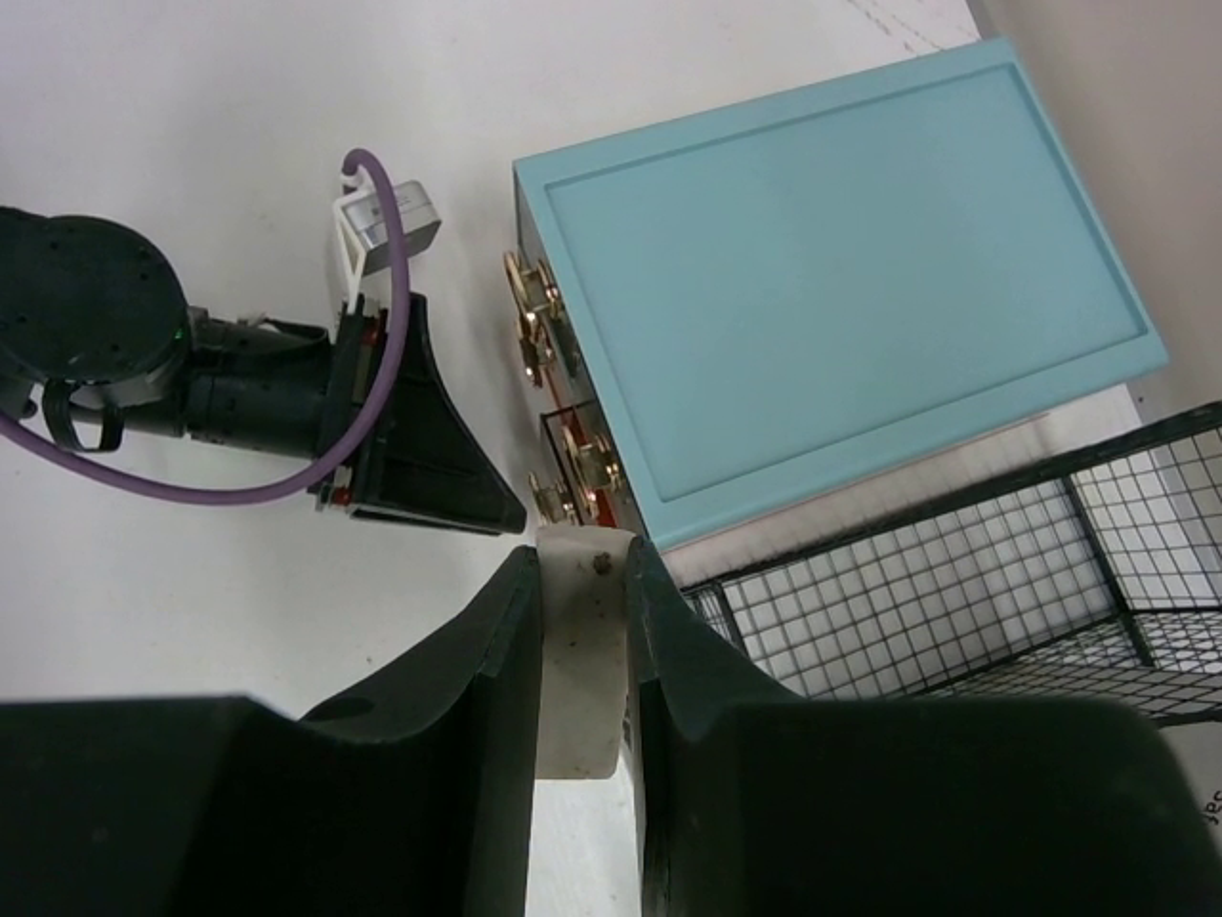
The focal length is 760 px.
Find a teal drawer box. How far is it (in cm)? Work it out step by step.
Location: (829, 281)
Edge pixels: (768, 97), (902, 461)
Span in the image = sqrt((902 - 768)^2 + (461 - 97)^2) = 388 px
Real span: about 15.9 cm
Depth = focal length * real span / span in the image = 760 * 15.9 / 388 = 31.1 cm
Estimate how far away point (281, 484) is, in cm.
31.7
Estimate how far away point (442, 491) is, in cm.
34.3
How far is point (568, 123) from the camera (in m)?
0.466
